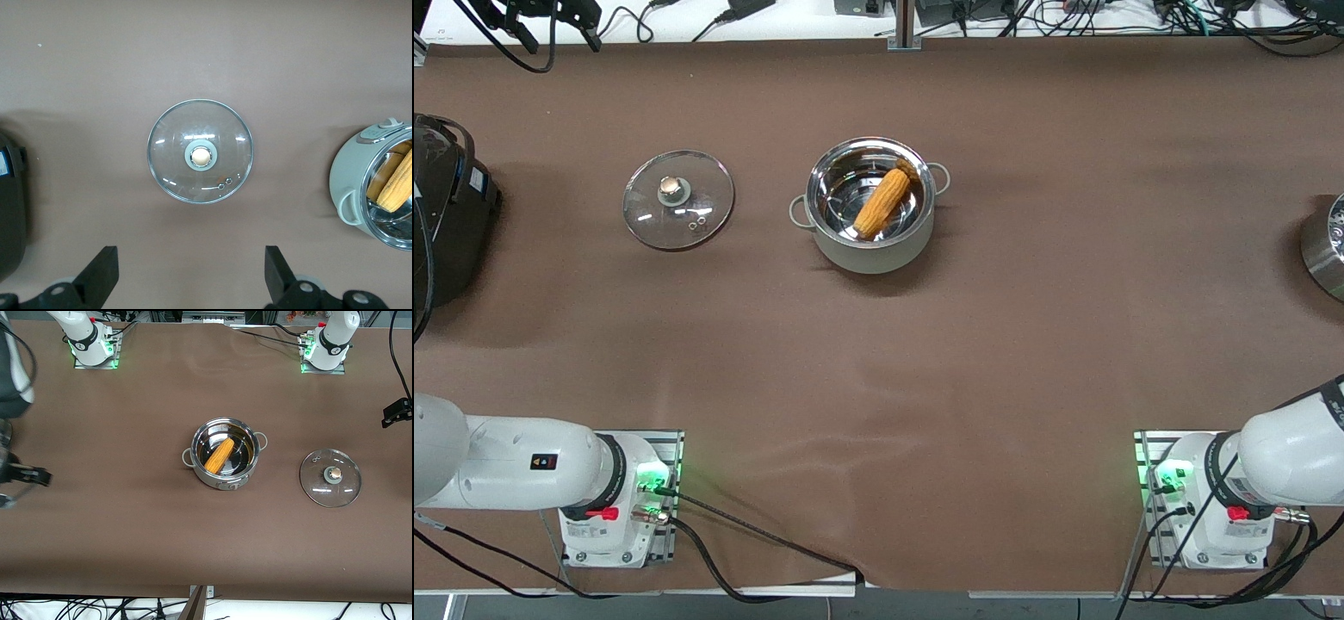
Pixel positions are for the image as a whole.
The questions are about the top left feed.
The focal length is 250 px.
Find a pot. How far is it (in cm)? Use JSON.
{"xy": [351, 186], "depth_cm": 48.0}
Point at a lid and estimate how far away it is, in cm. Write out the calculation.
Pixel: (199, 151)
Edge pixels: (147, 151), (252, 151)
Size in pixels = 252 - 147 = 105 px
True size ≈ 23.7 cm
Depth = focal length × true size / size in pixels = 250 × 23.7 / 105 = 56.4 cm
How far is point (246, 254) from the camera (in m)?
0.604
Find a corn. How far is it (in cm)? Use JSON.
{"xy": [396, 183], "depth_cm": 49.4}
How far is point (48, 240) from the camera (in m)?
0.586
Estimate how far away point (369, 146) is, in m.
0.473
